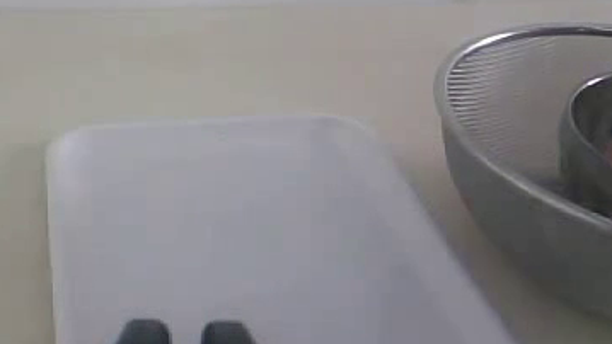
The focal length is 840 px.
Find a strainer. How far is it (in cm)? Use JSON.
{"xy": [510, 206], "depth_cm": 35.5}
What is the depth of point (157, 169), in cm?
48.0
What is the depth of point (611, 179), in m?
0.39
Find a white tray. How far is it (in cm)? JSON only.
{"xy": [253, 242], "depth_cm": 42.7}
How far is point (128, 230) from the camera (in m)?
0.43
